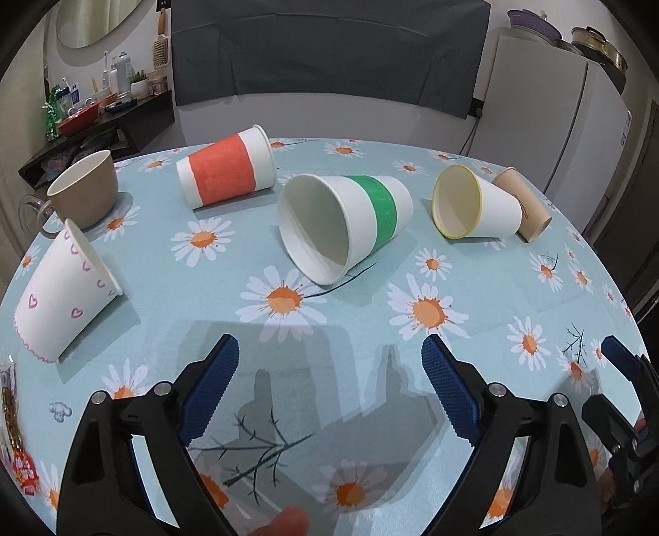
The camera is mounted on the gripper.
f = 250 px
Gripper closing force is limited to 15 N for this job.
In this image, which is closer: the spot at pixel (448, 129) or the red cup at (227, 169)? The red cup at (227, 169)
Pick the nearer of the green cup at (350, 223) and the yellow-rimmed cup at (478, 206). The green cup
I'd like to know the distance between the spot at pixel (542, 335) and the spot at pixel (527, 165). 32 inches
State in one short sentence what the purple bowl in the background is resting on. The purple bowl is on top of the white fridge-like appliance.
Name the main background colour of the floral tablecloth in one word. Blue
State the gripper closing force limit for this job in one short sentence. The gripper closing force limit is 15 N.
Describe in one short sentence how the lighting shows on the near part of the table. A soft shadow falls across the near part of the table.
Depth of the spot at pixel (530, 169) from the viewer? 25 inches
